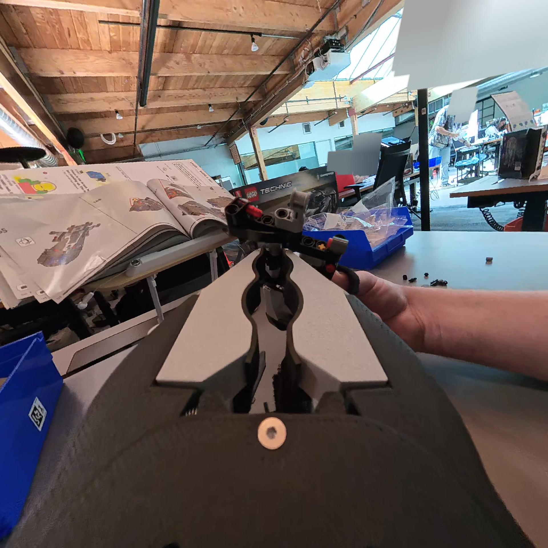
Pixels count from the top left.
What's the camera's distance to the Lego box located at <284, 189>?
28.4 in.
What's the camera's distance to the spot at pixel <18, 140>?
138.8 in.
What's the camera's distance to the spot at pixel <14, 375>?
11.3 in.
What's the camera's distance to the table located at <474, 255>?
19.2 in.
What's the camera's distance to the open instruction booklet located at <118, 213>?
14.8 in.
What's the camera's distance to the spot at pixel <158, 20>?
122.7 in.
